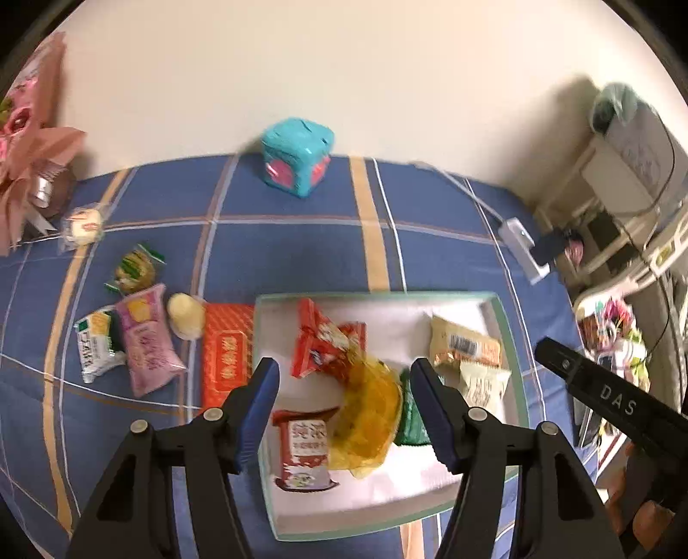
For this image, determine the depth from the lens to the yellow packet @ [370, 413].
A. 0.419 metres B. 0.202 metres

B. 0.202 metres

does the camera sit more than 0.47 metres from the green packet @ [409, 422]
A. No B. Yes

A. No

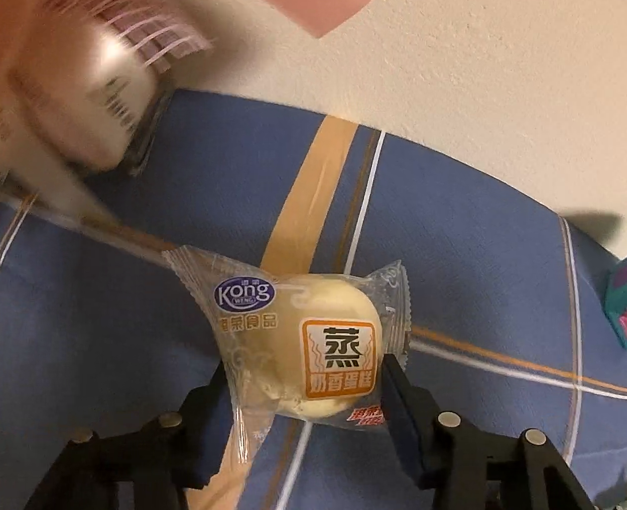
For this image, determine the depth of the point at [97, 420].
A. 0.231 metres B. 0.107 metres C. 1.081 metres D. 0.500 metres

B. 0.107 metres

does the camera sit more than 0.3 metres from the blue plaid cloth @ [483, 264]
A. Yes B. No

B. No

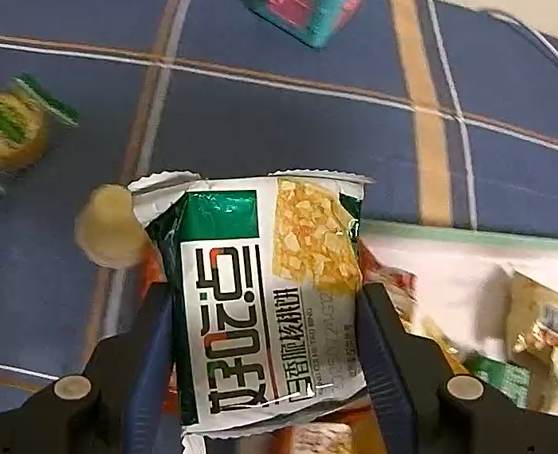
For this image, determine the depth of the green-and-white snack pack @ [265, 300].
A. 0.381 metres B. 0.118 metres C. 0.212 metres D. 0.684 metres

B. 0.118 metres

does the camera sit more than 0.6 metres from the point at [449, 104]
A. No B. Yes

A. No

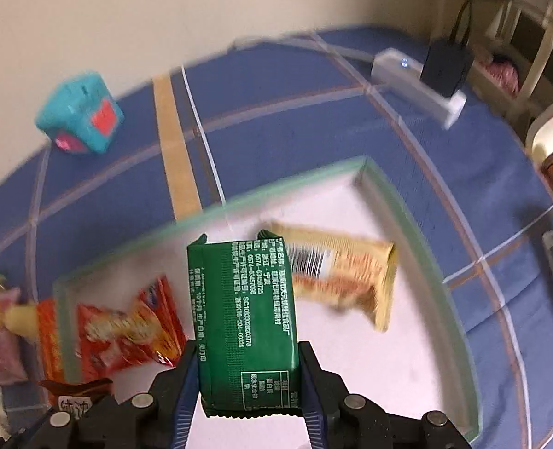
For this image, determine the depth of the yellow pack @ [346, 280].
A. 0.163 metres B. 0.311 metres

A. 0.163 metres

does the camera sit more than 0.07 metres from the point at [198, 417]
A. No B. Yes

B. Yes

